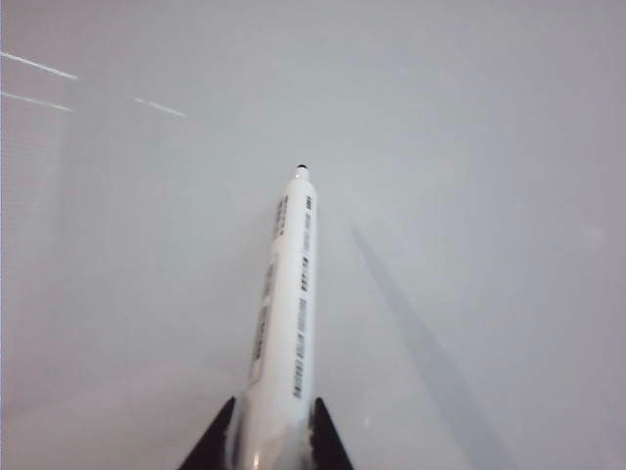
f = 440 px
The camera is separated from the spot at [395, 272] by 18.2 centimeters.
Straight-line distance, the spot at [395, 272] to the spot at [545, 332]: 5.8 centimeters.
The range from the camera to the spot at [545, 332] is 16.0 centimeters.
Comparing the spot at [31, 62] and the spot at [384, 444], the more distant object is the spot at [31, 62].
From the spot at [167, 48] to the spot at [174, 99] it is 2.9 centimeters.
Seen from the camera, the spot at [136, 32] lies at a depth of 24.3 centimeters.
